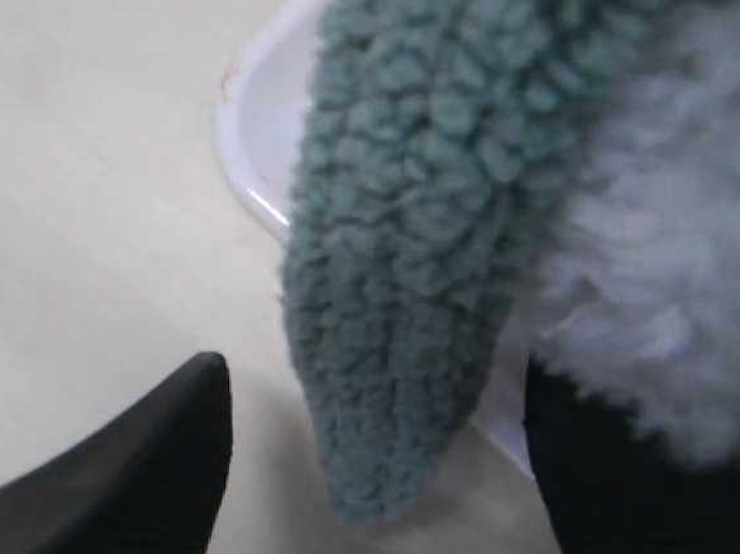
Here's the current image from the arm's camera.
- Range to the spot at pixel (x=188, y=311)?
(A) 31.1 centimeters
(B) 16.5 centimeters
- B
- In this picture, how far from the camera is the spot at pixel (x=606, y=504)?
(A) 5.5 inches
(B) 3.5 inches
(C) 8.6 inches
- B
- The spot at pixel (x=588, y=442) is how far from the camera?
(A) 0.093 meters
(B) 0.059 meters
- A
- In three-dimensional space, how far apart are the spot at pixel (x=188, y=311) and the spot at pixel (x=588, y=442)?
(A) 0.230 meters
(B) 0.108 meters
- B
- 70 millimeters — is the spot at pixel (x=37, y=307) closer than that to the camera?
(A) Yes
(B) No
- B
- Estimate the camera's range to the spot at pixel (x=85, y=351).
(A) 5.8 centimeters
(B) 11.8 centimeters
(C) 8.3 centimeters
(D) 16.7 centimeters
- D
